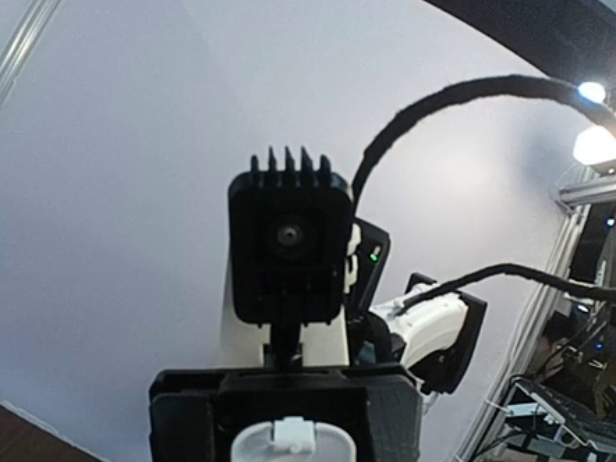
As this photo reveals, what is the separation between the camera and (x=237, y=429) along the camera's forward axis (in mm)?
146

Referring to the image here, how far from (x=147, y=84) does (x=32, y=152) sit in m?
0.232

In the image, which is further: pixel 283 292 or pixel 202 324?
pixel 202 324

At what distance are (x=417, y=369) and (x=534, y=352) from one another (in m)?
0.348

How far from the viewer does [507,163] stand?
0.768 meters

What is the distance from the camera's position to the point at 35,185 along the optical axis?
0.706 metres

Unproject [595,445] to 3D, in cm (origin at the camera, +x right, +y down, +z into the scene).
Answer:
(43.5, 30.8, 55.9)

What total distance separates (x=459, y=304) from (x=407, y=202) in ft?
1.033

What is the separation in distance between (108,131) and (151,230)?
187 mm

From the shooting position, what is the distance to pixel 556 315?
73.3 centimetres

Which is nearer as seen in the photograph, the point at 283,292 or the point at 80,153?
the point at 283,292

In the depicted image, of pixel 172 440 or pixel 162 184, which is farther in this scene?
pixel 162 184

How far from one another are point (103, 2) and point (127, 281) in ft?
1.687

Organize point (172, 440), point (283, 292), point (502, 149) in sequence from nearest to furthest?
point (172, 440)
point (283, 292)
point (502, 149)

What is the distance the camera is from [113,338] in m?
0.699

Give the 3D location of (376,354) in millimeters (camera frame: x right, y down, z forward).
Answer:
(45, 78, 290)

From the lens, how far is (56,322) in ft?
2.271

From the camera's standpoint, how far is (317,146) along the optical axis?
29.46 inches

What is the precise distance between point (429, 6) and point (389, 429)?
32.77 inches

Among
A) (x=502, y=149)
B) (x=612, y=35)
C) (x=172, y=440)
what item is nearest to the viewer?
(x=172, y=440)

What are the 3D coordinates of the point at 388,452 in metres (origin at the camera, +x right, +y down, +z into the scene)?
(0.024, 0.063, 0.123)

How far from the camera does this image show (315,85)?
75.6 centimetres

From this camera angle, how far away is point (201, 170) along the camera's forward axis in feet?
2.399
